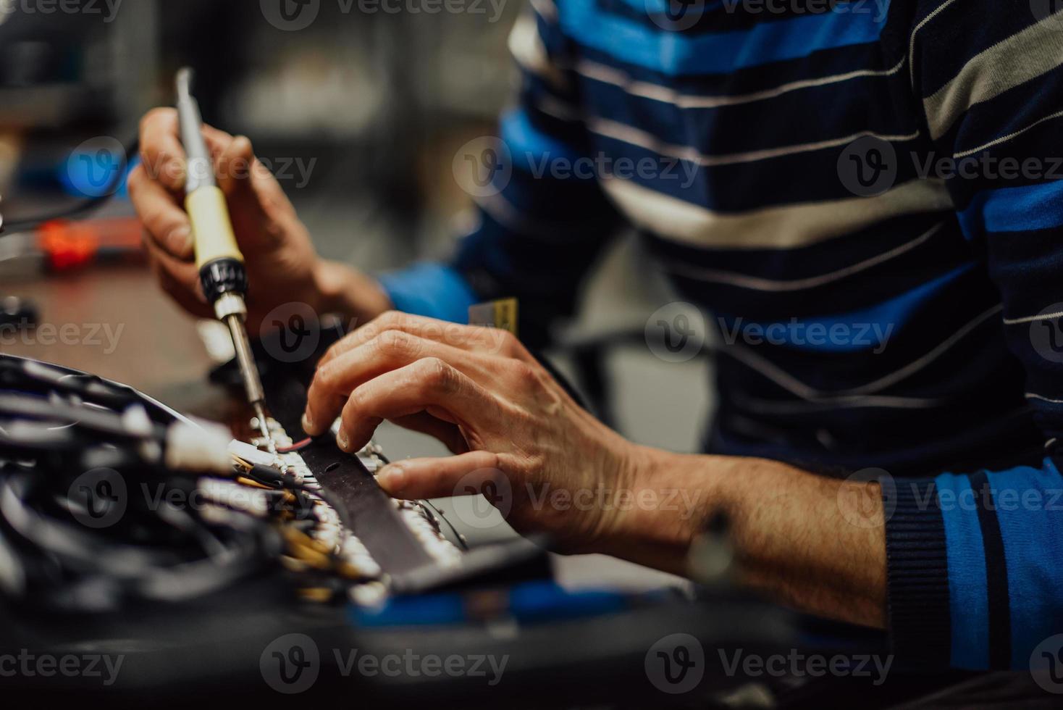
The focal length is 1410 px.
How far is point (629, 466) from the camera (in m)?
0.666
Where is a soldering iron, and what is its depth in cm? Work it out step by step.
Location: (218, 245)
Edges: (179, 70), (272, 450)
Span in pixels = sqrt((272 - 179)^2 + (450 - 70)^2) = 391 px
True span ≈ 20.0 cm
Depth = focal length * true span / span in pixels = 1410 * 20.0 / 391 = 72.1 cm
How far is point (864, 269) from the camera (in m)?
0.777
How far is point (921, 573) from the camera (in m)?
0.661
